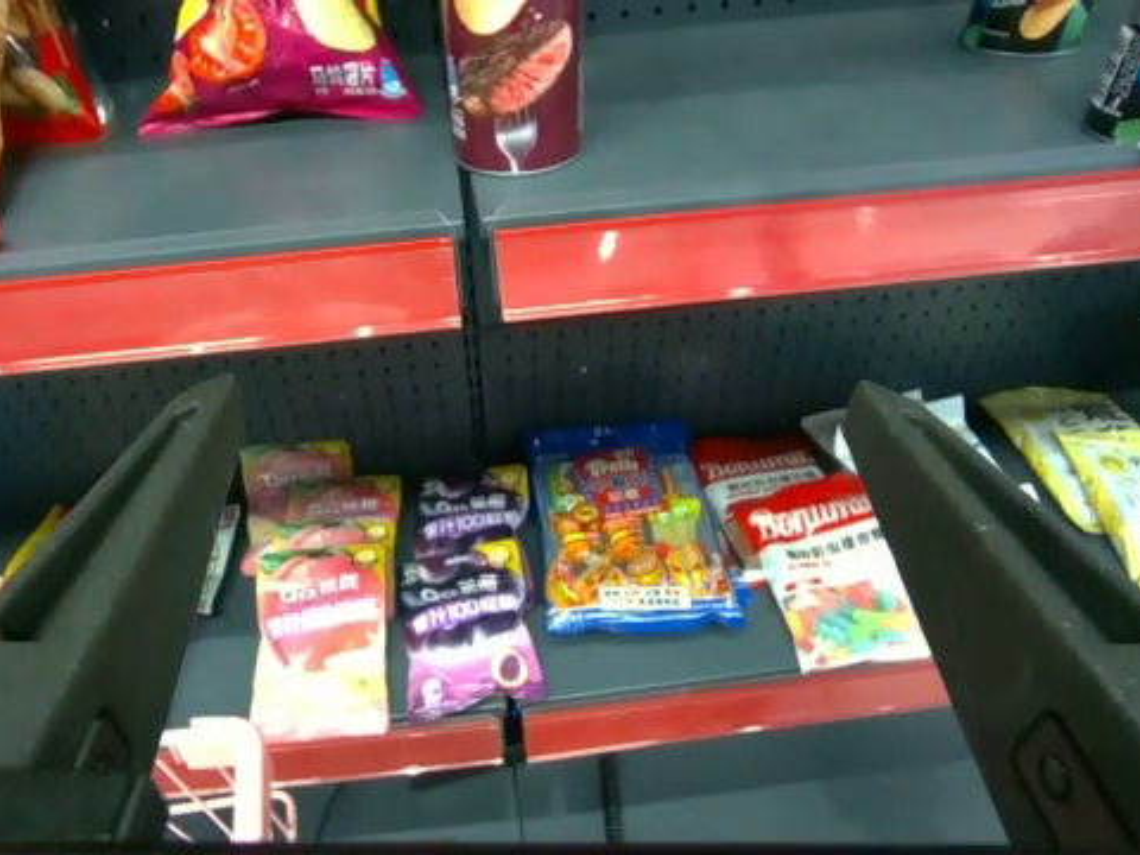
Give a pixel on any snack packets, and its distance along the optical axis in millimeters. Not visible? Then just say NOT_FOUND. (623, 535), 688 mm
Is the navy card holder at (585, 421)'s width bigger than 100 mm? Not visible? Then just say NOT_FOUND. NOT_FOUND
